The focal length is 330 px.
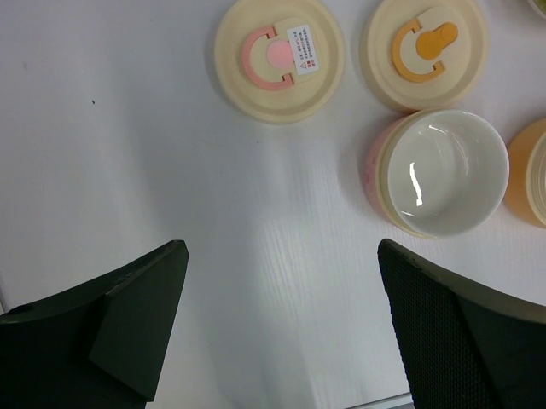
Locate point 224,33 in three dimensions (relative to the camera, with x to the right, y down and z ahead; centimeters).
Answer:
(-4.6, -14.9, 28.8)

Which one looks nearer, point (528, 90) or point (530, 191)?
point (530, 191)

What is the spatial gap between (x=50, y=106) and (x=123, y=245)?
14.1 cm

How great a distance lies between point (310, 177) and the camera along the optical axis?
0.324 meters

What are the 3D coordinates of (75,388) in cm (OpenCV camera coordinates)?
(-4.5, 4.1, 7.3)

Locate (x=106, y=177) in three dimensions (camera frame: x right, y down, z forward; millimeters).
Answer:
(-159, -26, 308)

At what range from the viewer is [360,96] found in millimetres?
317

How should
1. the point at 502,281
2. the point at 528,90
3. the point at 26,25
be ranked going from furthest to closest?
1. the point at 502,281
2. the point at 528,90
3. the point at 26,25

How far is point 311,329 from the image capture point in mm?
346

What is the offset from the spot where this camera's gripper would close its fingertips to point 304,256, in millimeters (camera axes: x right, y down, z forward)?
(26, 32, 185)

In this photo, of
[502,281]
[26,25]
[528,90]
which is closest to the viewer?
[26,25]

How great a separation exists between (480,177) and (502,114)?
8.4 centimetres

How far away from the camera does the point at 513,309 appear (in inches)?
2.87

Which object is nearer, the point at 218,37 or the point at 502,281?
the point at 218,37

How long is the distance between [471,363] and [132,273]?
94 millimetres

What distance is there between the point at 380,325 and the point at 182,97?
303 millimetres

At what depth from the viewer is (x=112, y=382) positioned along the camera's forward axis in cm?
8.7

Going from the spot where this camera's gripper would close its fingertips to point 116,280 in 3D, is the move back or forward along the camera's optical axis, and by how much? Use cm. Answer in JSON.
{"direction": "back", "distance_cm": 5.3}

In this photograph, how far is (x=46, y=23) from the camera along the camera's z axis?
287mm

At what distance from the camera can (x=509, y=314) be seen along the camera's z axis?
67 millimetres

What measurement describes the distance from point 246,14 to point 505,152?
249 mm

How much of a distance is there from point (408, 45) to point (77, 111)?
306 mm

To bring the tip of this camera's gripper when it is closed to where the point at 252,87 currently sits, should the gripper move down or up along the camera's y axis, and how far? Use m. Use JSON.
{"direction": "up", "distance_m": 0.124}

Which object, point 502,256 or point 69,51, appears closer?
point 69,51

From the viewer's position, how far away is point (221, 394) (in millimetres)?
348

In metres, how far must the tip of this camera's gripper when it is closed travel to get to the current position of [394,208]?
0.162

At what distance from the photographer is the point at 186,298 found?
33.0cm
